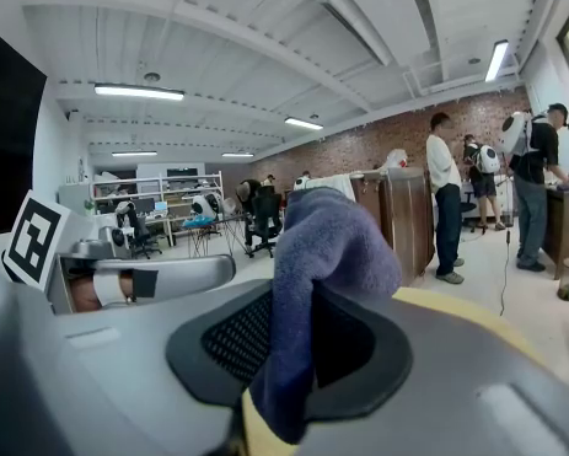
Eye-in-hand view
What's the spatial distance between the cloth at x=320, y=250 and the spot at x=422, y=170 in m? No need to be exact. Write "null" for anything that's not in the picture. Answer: I'd say 1.7 m.
